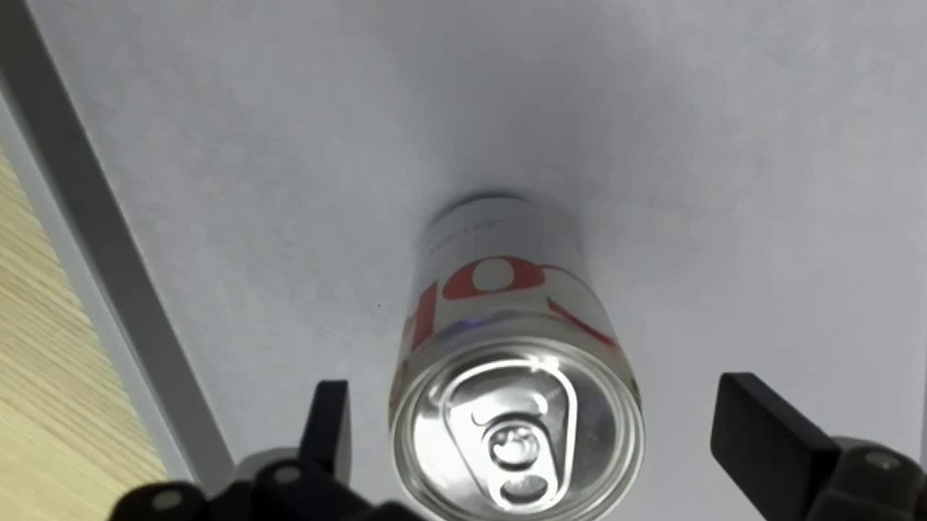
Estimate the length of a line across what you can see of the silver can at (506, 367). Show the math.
Physical span ~ 5.0 cm
Edges: (392, 384), (622, 350)
Span in pixels = sqrt((622 - 392)**2 + (384 - 350)**2) = 232 px
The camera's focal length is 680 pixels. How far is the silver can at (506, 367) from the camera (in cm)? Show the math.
Depth = focal length * physical span / span in pixels = 680 * 5.0 / 232 = 14.7 cm
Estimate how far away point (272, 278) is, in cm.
24.7
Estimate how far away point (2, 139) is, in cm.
21.7
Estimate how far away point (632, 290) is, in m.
0.238
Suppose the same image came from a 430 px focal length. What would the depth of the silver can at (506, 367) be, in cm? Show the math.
Depth = focal length * physical span / span in pixels = 430 * 5.0 / 232 = 9.3 cm
